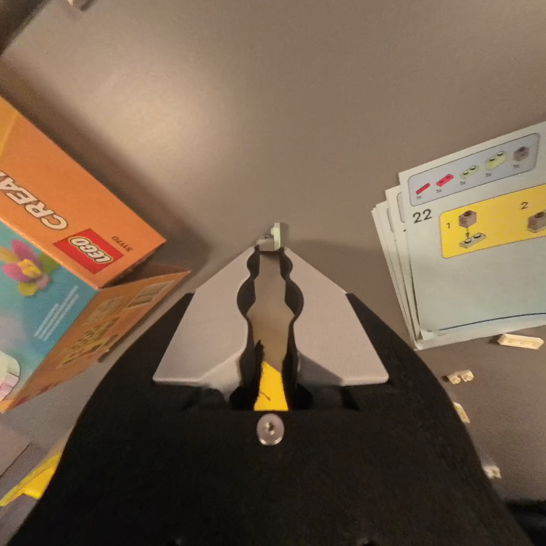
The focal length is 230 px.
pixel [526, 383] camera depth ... 187 mm
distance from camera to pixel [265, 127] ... 118 mm
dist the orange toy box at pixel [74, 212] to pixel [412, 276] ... 199 mm
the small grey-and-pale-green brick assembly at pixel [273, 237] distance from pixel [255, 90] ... 75 mm
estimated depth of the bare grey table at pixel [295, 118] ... 115 mm
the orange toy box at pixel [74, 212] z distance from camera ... 116 mm
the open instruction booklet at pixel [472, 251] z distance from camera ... 137 mm
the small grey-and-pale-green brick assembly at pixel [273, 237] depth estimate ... 147 mm
